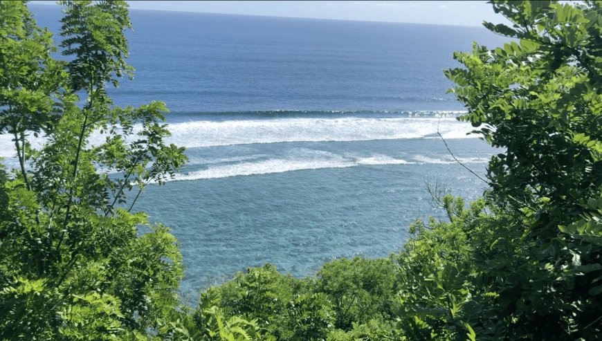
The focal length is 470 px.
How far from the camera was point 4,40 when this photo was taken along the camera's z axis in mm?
6281

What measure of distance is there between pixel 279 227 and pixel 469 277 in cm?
2634

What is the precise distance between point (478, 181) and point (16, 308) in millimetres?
40216

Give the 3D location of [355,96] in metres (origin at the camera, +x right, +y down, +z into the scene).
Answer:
(8.76, -11.94, 75.06)

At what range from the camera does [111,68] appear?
24.5 ft

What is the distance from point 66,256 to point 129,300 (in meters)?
1.37

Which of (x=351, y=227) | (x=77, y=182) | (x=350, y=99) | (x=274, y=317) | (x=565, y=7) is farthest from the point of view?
(x=350, y=99)

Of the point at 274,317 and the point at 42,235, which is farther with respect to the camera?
the point at 274,317

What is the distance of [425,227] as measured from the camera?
23.6 meters

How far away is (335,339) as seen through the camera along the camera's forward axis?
9461mm

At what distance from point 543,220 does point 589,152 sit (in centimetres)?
78

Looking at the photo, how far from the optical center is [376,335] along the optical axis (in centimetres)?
896

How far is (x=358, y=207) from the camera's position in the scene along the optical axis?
34.8 metres

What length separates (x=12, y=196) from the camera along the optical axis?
6.25 metres

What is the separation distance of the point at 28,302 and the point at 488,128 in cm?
598

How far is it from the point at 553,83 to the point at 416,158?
42.3 meters

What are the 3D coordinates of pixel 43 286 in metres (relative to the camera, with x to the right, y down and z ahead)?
(-3.38, 1.52, 6.10)

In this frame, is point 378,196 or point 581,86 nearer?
point 581,86

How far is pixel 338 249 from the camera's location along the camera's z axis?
29.0 metres

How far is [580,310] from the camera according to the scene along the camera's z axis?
3.85 meters

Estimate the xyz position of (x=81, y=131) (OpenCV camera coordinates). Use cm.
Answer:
(-359, -64, 763)

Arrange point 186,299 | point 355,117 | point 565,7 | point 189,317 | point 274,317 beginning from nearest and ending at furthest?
1. point 565,7
2. point 189,317
3. point 274,317
4. point 186,299
5. point 355,117
